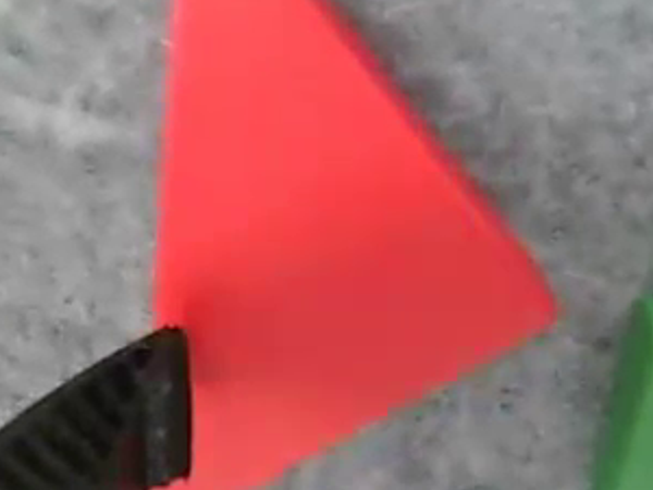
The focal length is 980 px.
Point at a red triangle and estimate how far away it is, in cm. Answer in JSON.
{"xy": [338, 271], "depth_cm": 12.0}
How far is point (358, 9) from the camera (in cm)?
11.1
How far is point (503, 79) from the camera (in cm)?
11.4
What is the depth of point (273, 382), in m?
0.13
